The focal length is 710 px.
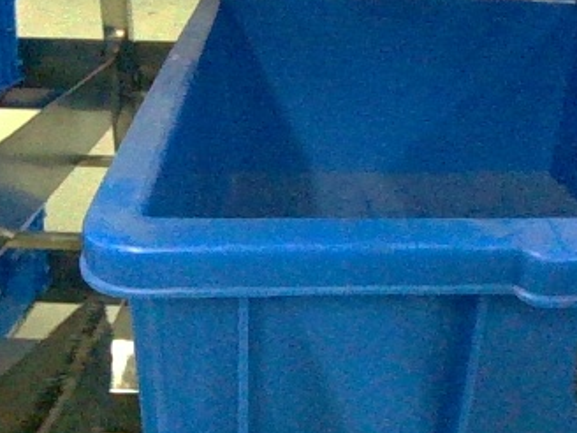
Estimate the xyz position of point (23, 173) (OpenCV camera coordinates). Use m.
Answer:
(-0.254, -0.041, 0.673)

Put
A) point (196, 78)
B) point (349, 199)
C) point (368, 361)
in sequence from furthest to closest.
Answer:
point (349, 199)
point (196, 78)
point (368, 361)

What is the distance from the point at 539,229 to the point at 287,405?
0.09 meters

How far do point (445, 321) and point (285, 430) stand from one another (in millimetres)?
63

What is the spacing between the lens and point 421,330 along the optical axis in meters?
0.21

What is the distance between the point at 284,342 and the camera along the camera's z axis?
8.22 inches

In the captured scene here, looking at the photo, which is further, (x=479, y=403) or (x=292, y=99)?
(x=292, y=99)

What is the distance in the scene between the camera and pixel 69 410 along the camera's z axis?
0.08m

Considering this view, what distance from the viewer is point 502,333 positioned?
8.14 inches

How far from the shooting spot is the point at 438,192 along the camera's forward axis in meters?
0.64

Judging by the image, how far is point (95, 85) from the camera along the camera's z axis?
91.6 centimetres

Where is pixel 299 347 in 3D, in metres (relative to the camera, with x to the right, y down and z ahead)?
(0.003, 0.038, 0.211)

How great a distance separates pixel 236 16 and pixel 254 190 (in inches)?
6.20

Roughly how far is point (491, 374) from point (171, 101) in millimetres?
173

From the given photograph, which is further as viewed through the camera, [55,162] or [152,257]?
[55,162]

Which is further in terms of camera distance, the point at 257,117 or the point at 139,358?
the point at 257,117

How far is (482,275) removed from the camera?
0.622ft

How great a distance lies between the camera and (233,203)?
0.61 metres

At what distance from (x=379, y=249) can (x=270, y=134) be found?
19.13 inches

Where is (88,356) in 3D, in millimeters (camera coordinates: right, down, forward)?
(-25, 17, 89)

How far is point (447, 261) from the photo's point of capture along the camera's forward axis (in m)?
0.19

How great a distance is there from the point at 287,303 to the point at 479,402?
7.0 centimetres

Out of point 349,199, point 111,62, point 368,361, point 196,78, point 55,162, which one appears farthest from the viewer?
point 111,62
